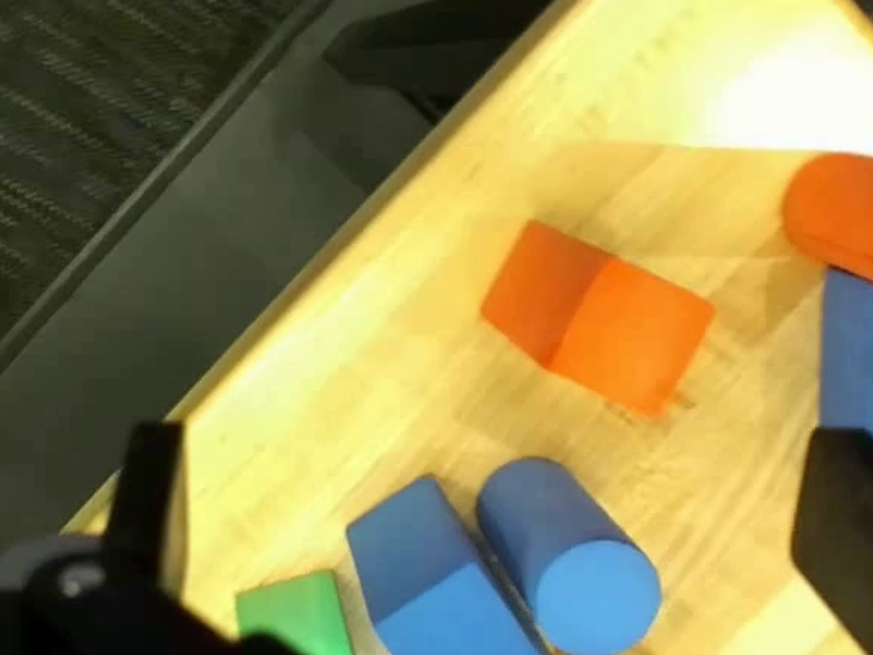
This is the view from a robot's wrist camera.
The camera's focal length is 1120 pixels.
**Can you confirm whether the orange block at (612,329) is narrower than 6.8 cm? Answer in JSON.**
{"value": true}

**In terms of the image's left and right, which way does the blue block at (455,637) go to reach the orange block at (612,329)? Answer in JSON.**
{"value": "right"}

**Against the blue block at (455,637), is the orange block at (612,329) down or up in the picture? Answer in JSON.**
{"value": "up"}

